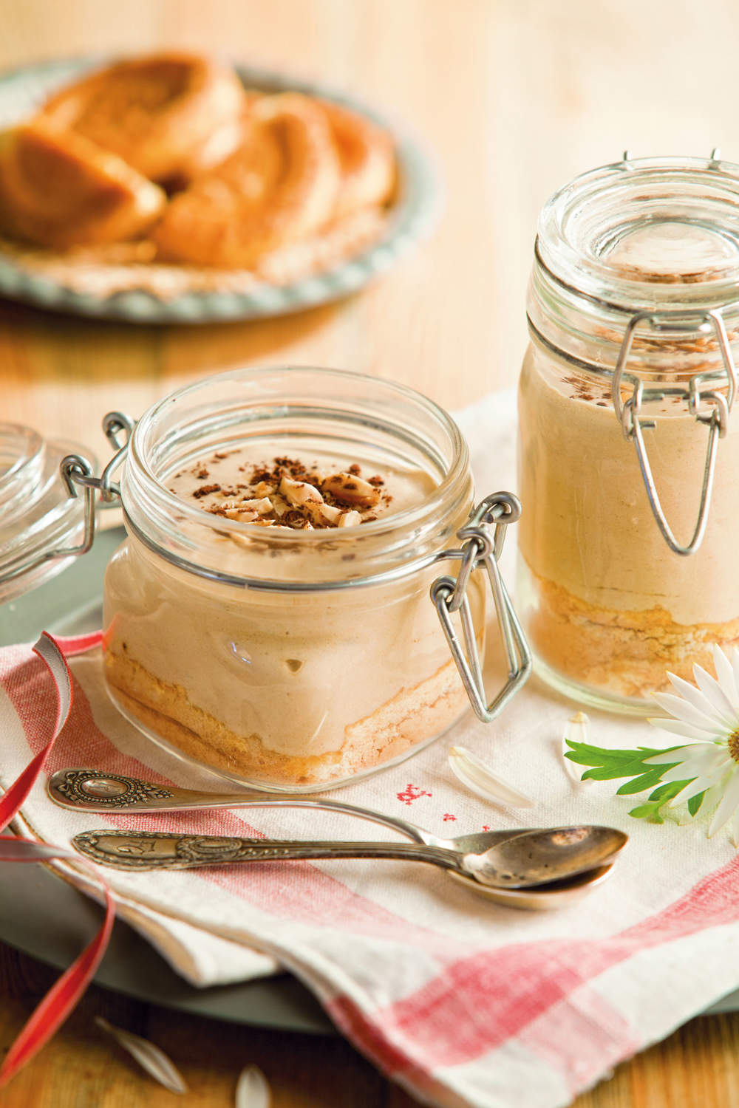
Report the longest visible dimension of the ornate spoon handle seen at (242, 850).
Around 0.093 m.
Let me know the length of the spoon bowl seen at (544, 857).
Around 0.039 m.
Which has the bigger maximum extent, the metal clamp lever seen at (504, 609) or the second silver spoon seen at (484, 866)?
The second silver spoon.
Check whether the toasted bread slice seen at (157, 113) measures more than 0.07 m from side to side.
No.
